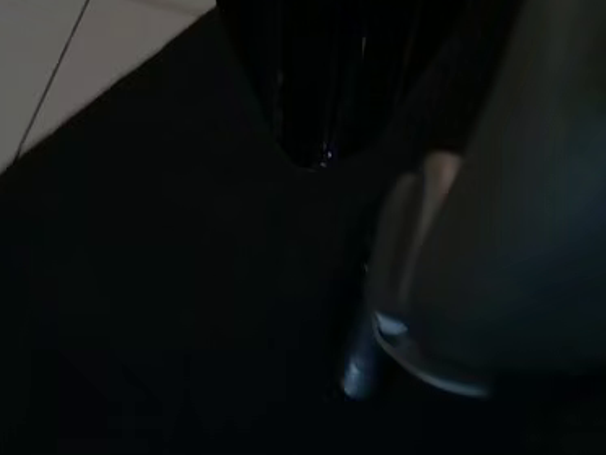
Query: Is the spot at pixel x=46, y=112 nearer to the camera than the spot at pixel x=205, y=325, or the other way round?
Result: spot at pixel x=205, y=325
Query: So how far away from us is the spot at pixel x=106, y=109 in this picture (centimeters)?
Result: 59.0
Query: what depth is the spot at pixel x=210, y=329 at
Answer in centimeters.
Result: 51.5
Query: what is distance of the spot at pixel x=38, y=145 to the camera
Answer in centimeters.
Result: 57.9
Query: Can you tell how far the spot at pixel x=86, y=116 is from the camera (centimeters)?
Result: 58.7
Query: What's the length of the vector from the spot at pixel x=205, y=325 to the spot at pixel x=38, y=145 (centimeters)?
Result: 23.4
